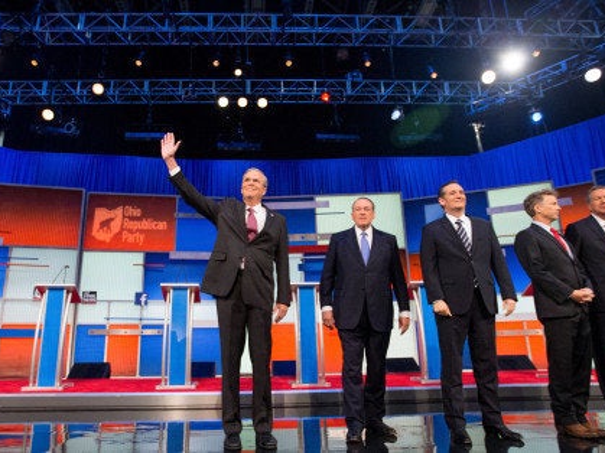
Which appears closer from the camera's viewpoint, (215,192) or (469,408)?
(469,408)

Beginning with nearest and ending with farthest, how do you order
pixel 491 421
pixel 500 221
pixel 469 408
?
pixel 491 421, pixel 469 408, pixel 500 221

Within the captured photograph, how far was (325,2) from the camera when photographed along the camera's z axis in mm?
8436

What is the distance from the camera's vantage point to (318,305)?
18.4ft

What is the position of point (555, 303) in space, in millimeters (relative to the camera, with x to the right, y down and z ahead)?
(1690, 520, 3082)

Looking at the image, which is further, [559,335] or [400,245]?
[400,245]

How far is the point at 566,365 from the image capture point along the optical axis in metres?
3.03

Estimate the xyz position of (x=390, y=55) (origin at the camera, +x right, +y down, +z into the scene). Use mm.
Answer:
(1857, -3657, 9498)

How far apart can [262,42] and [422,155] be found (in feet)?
16.3

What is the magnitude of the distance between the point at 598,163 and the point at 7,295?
1092cm

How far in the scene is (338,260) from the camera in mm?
3348

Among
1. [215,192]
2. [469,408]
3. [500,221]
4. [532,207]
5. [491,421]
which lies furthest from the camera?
[215,192]

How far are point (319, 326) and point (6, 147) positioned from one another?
808 cm

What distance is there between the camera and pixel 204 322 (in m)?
7.49

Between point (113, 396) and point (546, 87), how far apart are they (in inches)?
408

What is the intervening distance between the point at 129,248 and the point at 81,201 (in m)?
1.25

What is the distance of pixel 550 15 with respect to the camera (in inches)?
327

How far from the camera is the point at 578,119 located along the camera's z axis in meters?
9.78

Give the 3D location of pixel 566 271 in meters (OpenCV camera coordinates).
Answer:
(1.81, 0.31, 3.16)

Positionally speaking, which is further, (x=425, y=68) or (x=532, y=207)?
(x=425, y=68)

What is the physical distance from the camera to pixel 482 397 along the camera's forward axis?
2.85 m

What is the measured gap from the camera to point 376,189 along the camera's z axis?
10093mm

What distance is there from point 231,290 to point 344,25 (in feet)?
24.1
